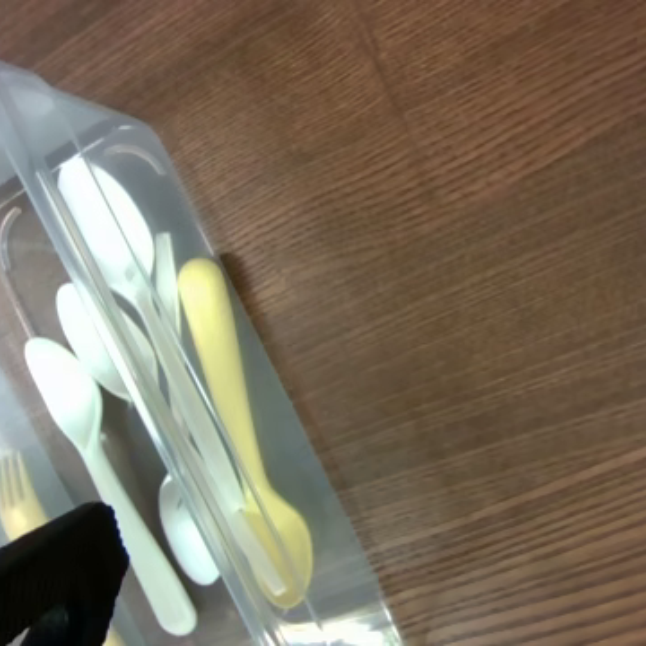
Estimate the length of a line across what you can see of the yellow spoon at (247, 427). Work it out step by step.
Actual size ≈ 15.7 cm
Opposite edges: (201, 259), (296, 603)
Apparent size = √((296 - 201)² + (603 - 259)²) = 357 px
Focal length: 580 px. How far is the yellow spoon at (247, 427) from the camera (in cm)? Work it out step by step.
Depth = focal length × actual size / apparent size = 580 × 15.7 / 357 = 25.5 cm
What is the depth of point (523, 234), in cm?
23.4
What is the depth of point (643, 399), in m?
0.233
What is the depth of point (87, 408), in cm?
26.8
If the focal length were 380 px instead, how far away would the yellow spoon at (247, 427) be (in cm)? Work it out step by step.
Depth = focal length × actual size / apparent size = 380 × 15.7 / 357 = 16.7 cm
